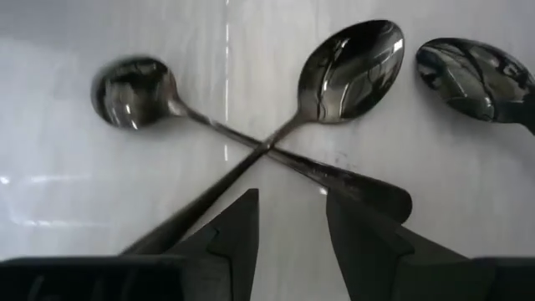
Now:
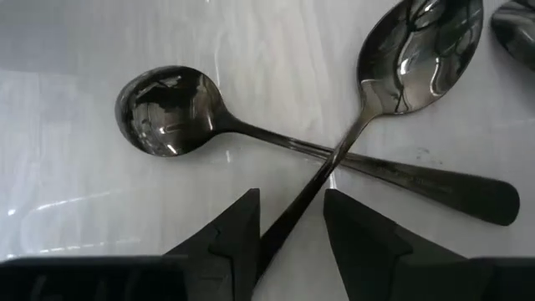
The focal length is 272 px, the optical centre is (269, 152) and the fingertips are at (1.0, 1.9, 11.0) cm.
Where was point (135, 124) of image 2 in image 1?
[107, 101]
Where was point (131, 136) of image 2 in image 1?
[101, 110]
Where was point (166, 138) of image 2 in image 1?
[131, 115]
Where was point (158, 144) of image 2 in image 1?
[124, 119]
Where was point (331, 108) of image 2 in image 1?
[271, 109]
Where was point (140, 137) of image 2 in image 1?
[109, 112]
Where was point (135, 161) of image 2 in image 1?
[102, 139]
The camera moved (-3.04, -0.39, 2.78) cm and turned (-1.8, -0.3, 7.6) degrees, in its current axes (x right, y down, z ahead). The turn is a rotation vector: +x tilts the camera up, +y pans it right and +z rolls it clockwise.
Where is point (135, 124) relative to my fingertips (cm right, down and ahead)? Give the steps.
Same point in image 1: (107, 101)
Lens distortion: small
Corrected for the turn = (107, 101) rotated by (1.8, 0.3, -7.6) degrees = (102, 114)
Disparity in x = 102 - 135 = -33 px
Pixels from centre = 102 - 269 = -167 px
Depth = (focal length · move right - pixels from centre · move ahead) / disparity = (272 · (-3.04) - (-167) · 2.78) / (-33) = (-826.88 - (-464.26)) / (-33) = -362.62 / (-33) = 11.0 cm
Right of the camera = (x - centre x) · depth / focal length = (135 - 269) · 11.0 / 272 = -5.4 cm
Down from the camera = (y - centre y) · depth / focal length = (124 - 152) · 11.0 / 272 = -1.1 cm
From the fingertips = (right, down, depth) - fingertips = (-5.4, -1.1, 11.0) - (1.0, 1.9, 11.0) = (-6.4, -3.0, 0.0) cm
Is that point where the fingertips would close? no
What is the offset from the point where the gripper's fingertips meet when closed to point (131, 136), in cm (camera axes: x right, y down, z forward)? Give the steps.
Same point in image 1: (101, 110)
Lens distortion: small
Corrected for the turn = (101, 110) rotated by (1.8, 0.3, -7.6) degrees = (98, 124)
Disparity in x = 98 - 131 = -33 px
Pixels from centre = 98 - 269 = -171 px
Depth = (focal length · move right - pixels from centre · move ahead) / disparity = (272 · (-3.04) - (-171) · 2.78) / (-33) = (-826.88 - (-475.38)) / (-33) = -351.5 / (-33) = 10.7 cm
Right of the camera = (x - centre x) · depth / focal length = (131 - 269) · 10.7 / 272 = -5.4 cm
Down from the camera = (y - centre y) · depth / focal length = (136 - 152) · 10.7 / 272 = -0.6 cm
From the fingertips = (right, down, depth) - fingertips = (-5.4, -0.6, 10.7) - (1.0, 1.9, 11.0) = (-6.4, -2.5, -0.3) cm
Is that point where the fingertips would close? no
